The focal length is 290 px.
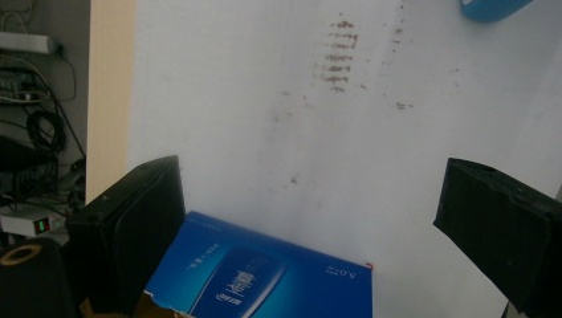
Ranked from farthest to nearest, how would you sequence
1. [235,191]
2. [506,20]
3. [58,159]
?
[58,159], [235,191], [506,20]

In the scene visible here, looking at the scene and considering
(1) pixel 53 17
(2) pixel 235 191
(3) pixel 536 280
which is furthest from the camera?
(1) pixel 53 17

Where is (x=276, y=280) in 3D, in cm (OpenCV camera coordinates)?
(-0.5, 12.0, 28.4)

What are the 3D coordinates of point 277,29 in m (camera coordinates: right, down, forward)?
(-0.004, -0.145, 0.321)

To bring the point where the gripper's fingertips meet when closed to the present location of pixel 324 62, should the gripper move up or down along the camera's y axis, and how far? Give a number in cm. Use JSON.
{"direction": "up", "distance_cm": 11.3}

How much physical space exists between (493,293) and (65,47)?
160.4 cm

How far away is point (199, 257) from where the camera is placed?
296 millimetres

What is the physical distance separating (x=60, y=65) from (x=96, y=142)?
3.707 ft

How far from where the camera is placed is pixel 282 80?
330 millimetres

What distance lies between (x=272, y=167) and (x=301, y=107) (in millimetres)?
80

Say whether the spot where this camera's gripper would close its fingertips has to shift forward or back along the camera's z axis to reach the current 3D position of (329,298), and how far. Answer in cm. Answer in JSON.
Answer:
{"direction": "forward", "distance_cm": 16.2}

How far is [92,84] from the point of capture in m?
0.422

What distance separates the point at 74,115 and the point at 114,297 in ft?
5.011

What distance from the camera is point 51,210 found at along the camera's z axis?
4.294 ft

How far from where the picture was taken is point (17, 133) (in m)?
1.359

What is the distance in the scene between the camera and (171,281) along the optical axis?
254 millimetres

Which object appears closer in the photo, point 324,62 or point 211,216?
point 324,62

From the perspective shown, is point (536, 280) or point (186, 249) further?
point (186, 249)

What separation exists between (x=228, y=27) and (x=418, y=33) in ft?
0.678

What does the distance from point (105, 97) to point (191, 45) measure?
0.550ft

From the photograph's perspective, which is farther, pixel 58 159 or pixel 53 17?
pixel 58 159

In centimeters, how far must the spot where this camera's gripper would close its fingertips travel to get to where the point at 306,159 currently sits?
22.6

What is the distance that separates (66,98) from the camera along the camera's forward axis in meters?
1.276

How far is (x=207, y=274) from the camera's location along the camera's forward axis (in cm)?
27.1

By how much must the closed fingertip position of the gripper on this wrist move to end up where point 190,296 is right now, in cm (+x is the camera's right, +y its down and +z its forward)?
(-8.6, 10.8, 12.8)

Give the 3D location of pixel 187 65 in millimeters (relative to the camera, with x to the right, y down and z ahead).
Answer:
(-117, -117, 358)

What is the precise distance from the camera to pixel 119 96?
0.407 meters
